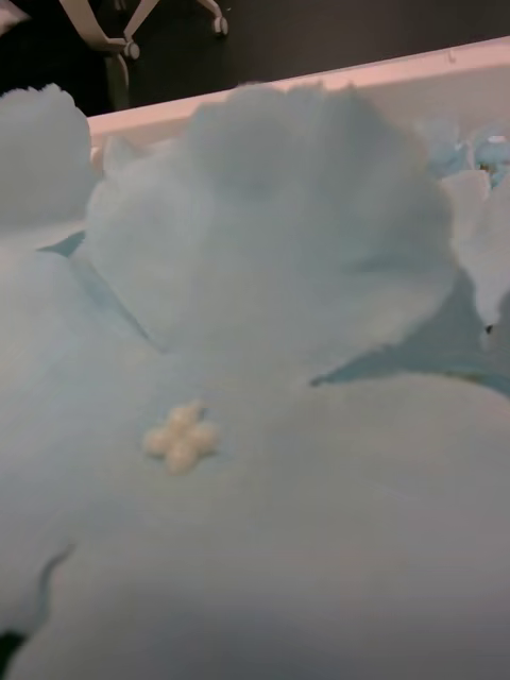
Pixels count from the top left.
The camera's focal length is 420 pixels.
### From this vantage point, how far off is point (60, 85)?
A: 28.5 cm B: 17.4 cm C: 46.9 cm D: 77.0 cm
D: 77.0 cm

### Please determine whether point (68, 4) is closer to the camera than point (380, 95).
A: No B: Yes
A: No

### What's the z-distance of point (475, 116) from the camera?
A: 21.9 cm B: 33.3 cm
B: 33.3 cm

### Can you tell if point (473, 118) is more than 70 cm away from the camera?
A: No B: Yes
A: No

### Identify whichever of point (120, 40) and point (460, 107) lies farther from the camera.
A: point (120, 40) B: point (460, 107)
A: point (120, 40)

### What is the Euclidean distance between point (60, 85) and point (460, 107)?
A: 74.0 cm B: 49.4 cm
A: 74.0 cm

